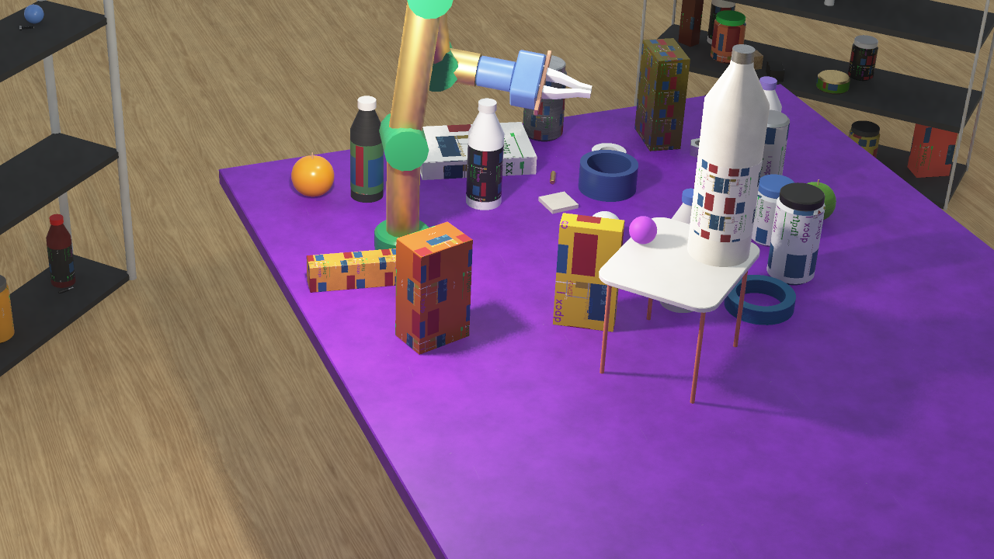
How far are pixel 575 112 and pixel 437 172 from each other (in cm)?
193.8

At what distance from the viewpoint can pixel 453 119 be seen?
469.2cm

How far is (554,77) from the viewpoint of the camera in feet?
8.503

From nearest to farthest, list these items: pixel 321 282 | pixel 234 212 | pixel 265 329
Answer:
pixel 321 282 < pixel 265 329 < pixel 234 212

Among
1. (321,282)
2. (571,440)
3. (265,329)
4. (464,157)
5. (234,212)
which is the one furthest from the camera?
(234,212)

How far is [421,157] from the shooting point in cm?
256.0

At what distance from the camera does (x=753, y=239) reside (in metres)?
2.737

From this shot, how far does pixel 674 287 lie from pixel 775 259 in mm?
384

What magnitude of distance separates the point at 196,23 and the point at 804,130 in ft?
8.606

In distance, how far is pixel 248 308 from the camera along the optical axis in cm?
382.1

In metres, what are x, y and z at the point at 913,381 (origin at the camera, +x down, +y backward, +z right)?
(0.147, -2.418, 0.601)

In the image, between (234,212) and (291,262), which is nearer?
(291,262)

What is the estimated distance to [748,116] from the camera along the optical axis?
2224 millimetres

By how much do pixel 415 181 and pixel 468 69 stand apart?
0.191m

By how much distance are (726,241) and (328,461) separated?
1.290 metres

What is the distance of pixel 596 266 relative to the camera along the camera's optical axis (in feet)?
8.018

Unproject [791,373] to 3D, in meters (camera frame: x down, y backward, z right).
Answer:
(0.135, -2.424, 0.426)

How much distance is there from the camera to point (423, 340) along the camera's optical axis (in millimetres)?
2417

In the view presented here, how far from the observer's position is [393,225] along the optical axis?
2.634 meters

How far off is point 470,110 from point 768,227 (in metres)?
2.139

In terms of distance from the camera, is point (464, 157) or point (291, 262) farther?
point (464, 157)

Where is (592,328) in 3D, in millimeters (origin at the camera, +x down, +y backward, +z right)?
(72, -2499, 143)
